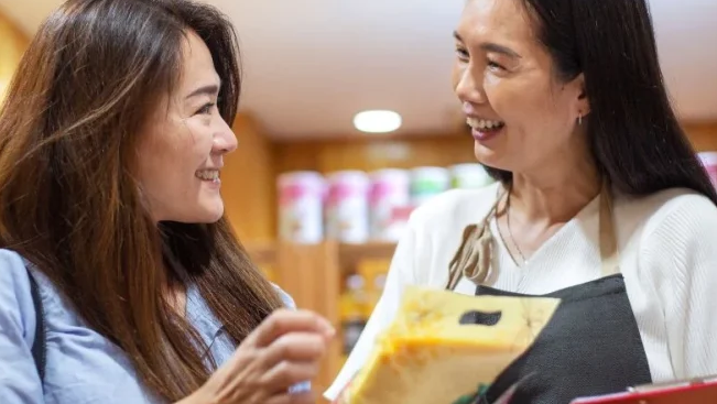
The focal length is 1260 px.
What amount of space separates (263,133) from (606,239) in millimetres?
4248

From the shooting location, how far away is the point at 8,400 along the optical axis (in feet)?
3.85

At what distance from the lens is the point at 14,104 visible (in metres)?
1.40

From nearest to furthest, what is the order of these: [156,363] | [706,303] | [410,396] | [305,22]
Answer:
1. [410,396]
2. [156,363]
3. [706,303]
4. [305,22]

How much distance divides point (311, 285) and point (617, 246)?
282 cm

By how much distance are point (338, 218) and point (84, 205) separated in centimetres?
352

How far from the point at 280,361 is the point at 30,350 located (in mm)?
327

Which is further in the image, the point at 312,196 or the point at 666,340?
the point at 312,196

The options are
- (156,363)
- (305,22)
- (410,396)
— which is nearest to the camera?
(410,396)

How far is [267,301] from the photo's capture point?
5.26 ft

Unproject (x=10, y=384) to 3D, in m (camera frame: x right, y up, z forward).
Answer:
(-0.33, -0.17, 1.18)

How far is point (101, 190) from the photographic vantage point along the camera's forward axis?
1.35 meters

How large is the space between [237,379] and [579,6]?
880 millimetres

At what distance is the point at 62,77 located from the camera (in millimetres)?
1387

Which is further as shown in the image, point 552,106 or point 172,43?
point 552,106

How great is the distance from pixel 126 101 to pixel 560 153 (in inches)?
26.9

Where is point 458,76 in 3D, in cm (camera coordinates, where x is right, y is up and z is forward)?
(14, 18, 178)

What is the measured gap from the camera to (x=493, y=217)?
190cm

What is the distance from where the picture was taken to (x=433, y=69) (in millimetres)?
5023

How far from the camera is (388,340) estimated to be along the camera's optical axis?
1.06 m

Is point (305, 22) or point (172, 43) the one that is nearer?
point (172, 43)

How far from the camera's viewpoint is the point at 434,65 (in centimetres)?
497

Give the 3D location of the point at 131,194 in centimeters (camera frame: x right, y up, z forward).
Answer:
(-25, 1, 138)
